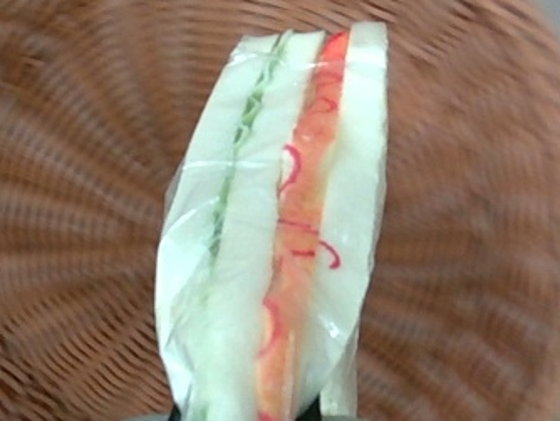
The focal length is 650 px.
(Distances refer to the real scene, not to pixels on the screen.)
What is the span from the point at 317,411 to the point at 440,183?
15.5cm

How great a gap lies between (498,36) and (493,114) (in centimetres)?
3.4

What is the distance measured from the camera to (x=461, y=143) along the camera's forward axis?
259 mm

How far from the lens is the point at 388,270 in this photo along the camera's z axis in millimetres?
275

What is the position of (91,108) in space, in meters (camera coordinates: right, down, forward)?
(-0.079, -0.043, 0.273)

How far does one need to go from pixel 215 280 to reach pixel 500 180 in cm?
15.3

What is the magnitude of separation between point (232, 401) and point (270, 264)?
0.029 m

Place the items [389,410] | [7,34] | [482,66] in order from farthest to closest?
[389,410] → [7,34] → [482,66]

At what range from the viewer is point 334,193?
0.148 meters

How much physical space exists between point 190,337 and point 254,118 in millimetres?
58

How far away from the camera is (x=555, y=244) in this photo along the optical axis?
0.766 feet

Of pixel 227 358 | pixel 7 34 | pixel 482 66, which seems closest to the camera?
pixel 227 358

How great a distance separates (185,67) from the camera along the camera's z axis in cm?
26.5

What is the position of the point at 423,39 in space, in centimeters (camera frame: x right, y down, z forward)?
(5.5, -6.5, 24.3)

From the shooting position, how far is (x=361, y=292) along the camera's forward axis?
142 mm

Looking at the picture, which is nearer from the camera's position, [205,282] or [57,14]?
[205,282]

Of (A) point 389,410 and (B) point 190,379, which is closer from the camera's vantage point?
(B) point 190,379

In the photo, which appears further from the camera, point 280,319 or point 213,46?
point 213,46

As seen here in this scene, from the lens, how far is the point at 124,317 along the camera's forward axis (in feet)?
0.951

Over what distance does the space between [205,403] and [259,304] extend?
0.070ft

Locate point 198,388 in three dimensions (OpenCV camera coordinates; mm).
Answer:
(-16, 34, 129)

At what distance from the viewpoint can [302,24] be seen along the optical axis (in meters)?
0.255

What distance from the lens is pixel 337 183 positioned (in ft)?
0.489
